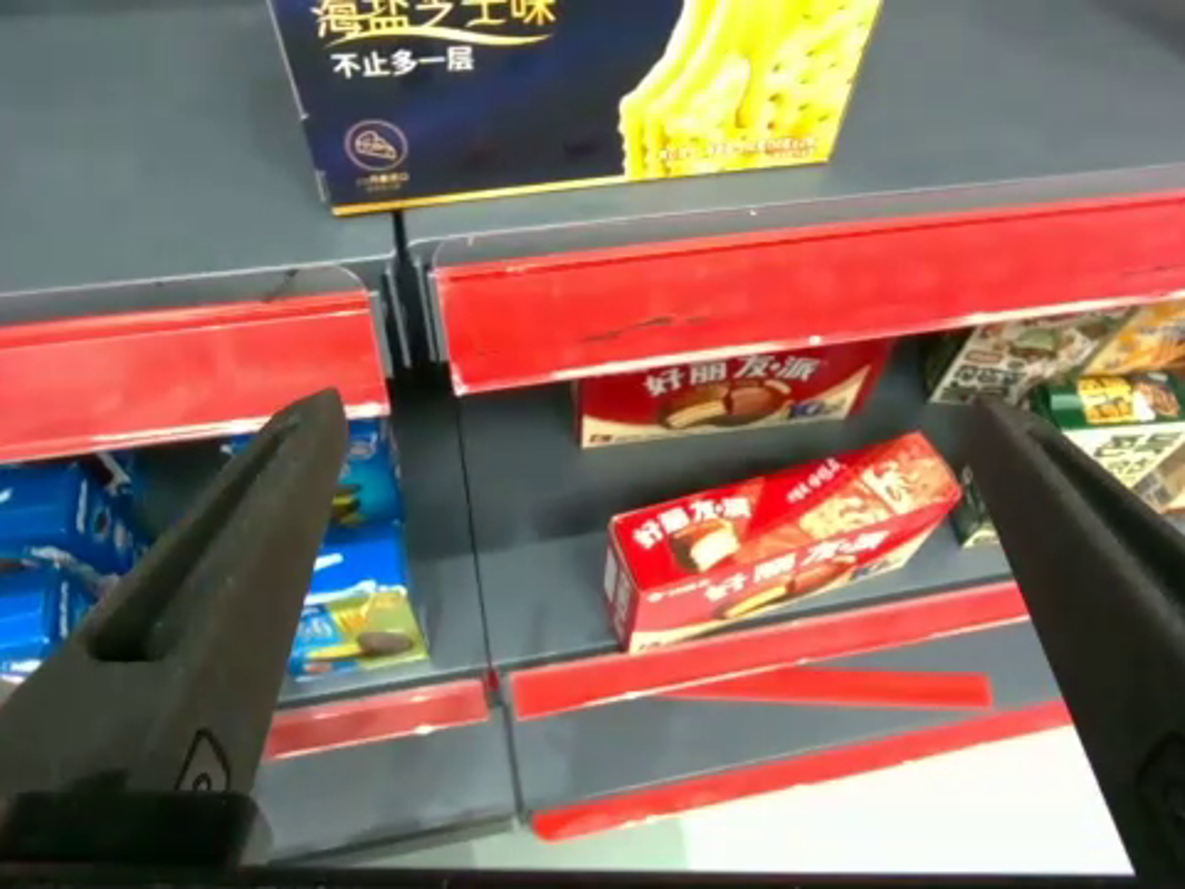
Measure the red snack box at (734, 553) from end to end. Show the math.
True size ~ 24.8 cm
Opposite edges: (606, 589), (958, 491)
Apparent size = sqrt((958 - 606)**2 + (589 - 491)**2) = 365 px
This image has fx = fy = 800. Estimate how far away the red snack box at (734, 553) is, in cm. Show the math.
Depth = focal length * true size / apparent size = 800 * 24.8 / 365 = 54.4 cm
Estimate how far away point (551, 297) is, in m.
0.244
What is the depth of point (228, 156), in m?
0.275
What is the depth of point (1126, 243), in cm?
27.1
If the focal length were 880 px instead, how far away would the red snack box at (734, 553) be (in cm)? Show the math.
Depth = focal length * true size / apparent size = 880 * 24.8 / 365 = 59.8 cm
